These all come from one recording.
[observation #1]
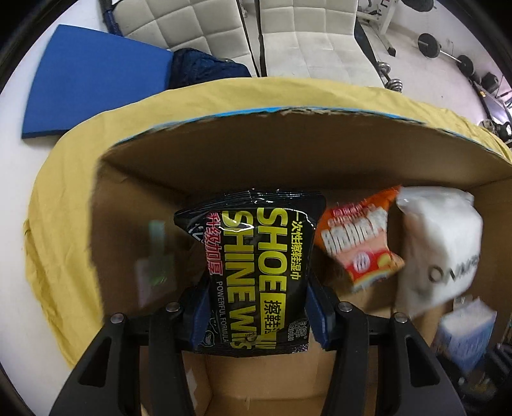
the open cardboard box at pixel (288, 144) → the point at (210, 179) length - 0.063 meters
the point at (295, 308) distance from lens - 0.097 meters
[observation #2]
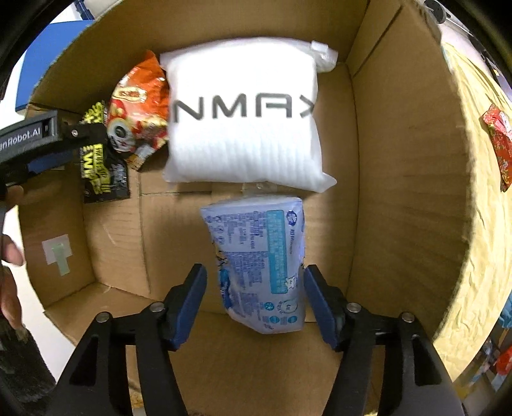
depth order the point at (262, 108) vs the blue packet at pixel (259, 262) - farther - the blue packet at pixel (259, 262)
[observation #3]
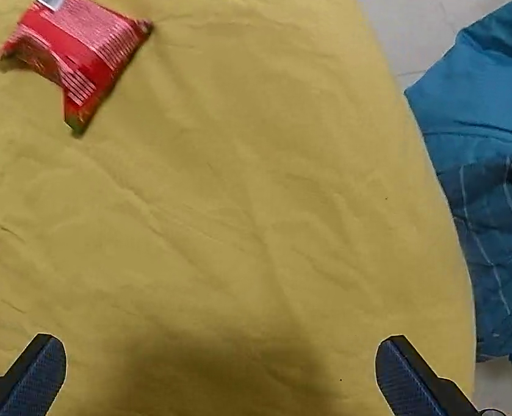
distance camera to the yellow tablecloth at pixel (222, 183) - 0.210 meters
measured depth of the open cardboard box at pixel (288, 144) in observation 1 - 0.079 meters
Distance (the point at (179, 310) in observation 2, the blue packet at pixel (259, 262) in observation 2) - 0.062 meters
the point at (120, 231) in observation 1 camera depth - 0.087 meters
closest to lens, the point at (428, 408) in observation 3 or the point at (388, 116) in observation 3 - the point at (428, 408) in observation 3
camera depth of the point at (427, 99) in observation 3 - 0.538 meters
